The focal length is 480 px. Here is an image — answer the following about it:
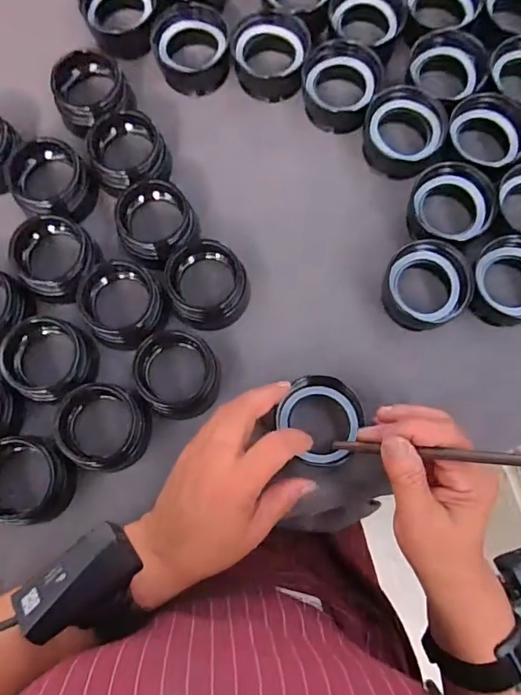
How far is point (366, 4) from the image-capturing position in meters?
0.469

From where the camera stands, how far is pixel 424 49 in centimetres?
44.6

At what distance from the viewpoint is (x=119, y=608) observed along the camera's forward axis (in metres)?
0.278

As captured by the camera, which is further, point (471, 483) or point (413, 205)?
point (413, 205)

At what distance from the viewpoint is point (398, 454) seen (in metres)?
0.296

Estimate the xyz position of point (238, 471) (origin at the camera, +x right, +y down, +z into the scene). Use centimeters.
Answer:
(-1.4, 8.1, 30.6)

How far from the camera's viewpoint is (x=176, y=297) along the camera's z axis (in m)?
0.400

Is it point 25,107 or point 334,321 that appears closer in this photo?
point 334,321

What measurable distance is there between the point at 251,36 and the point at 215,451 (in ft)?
1.217

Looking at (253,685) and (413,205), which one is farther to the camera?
(413,205)

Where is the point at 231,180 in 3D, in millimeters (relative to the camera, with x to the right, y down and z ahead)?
(-26, -149, 460)

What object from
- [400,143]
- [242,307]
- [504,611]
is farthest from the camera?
[400,143]

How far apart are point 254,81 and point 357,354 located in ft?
0.875

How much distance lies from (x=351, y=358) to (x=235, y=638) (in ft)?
0.759

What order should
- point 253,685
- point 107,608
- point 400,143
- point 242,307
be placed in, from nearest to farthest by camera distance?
point 253,685 → point 107,608 → point 242,307 → point 400,143

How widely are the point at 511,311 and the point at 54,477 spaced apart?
383 mm

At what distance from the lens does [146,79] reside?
0.481m

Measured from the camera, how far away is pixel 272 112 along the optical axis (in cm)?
48.6

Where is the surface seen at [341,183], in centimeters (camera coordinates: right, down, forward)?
(7.5, -14.7, 46.0)

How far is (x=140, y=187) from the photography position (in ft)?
1.325

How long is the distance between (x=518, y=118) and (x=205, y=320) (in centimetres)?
31.4

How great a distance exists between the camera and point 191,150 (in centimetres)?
46.4

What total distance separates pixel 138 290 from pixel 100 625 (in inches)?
10.25
